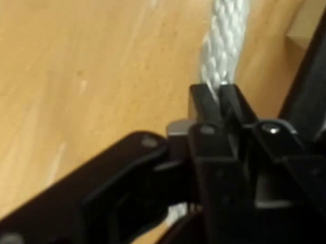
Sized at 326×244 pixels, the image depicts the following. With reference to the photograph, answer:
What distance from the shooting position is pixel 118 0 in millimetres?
295

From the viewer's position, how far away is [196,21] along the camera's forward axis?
1.040 ft

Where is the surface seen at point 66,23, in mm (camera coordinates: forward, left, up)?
(285, 70, 73)

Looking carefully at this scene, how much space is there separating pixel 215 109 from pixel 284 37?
0.723 ft

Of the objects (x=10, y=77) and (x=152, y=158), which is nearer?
(x=152, y=158)

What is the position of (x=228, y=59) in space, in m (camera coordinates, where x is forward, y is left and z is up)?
(0.162, -0.027, 0.026)

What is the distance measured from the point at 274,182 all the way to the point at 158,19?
0.735 feet

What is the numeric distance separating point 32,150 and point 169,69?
0.120 meters

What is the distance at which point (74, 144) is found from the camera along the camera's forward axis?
0.962ft

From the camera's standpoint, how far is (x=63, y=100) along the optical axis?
0.289 meters

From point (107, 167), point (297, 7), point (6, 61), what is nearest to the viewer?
point (107, 167)

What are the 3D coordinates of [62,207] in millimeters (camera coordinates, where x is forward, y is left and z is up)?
(90, 23, -19)

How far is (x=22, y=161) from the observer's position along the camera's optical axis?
0.929 feet

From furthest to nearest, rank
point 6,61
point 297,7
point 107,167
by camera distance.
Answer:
1. point 297,7
2. point 6,61
3. point 107,167

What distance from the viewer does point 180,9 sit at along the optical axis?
31.1cm

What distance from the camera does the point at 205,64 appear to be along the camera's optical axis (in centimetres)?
16.4

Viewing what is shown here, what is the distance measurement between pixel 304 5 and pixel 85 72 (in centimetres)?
19.4

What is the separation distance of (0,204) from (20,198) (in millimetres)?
14

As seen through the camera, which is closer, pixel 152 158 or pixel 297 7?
pixel 152 158

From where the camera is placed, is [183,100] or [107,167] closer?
[107,167]

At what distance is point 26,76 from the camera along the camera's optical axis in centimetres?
28.0

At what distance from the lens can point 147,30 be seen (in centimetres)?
30.4

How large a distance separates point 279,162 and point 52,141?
215mm
